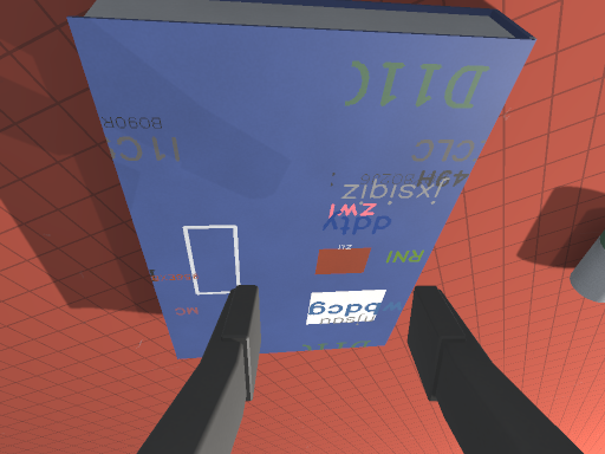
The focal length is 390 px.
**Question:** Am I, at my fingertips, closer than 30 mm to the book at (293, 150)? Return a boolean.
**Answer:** false

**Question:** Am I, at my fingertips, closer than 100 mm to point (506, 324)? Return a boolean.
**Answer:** false

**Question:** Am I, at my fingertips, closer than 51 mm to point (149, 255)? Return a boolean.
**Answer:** false

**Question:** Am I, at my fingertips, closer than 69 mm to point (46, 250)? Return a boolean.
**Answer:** false

